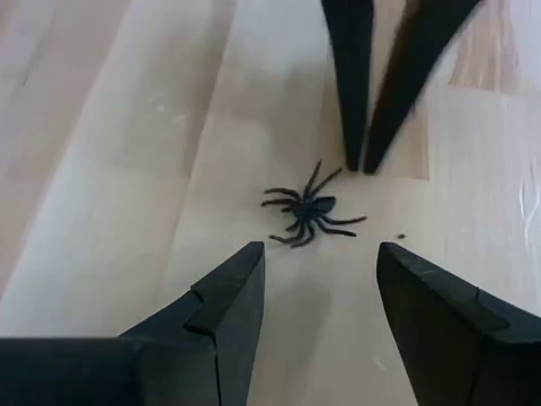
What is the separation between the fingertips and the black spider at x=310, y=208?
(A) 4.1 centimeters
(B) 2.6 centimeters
(B)
